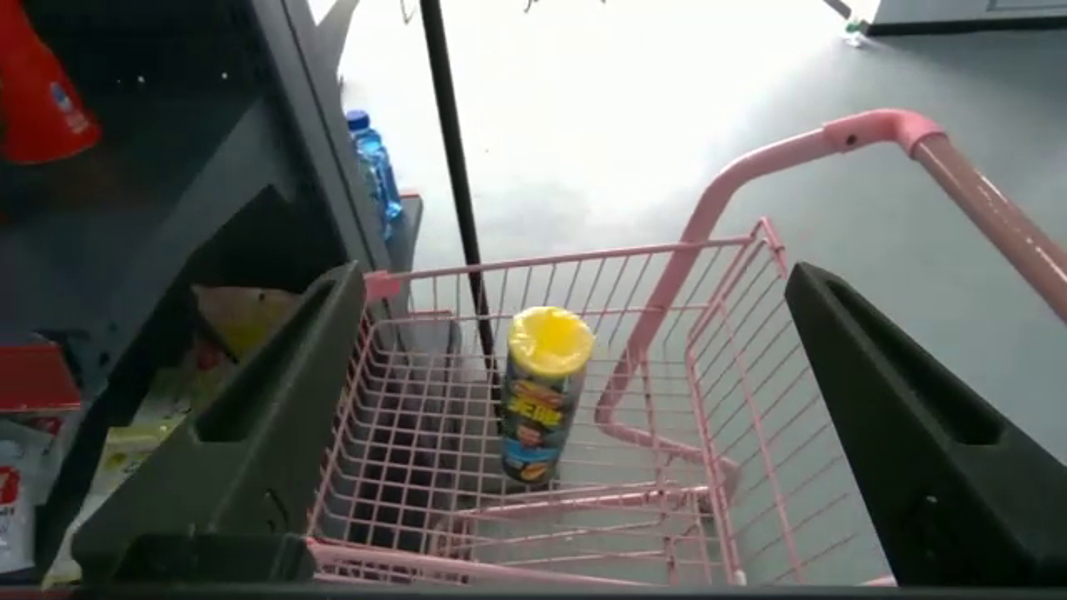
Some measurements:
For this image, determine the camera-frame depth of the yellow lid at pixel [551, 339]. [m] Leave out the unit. 0.437
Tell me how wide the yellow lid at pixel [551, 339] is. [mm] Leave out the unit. 67
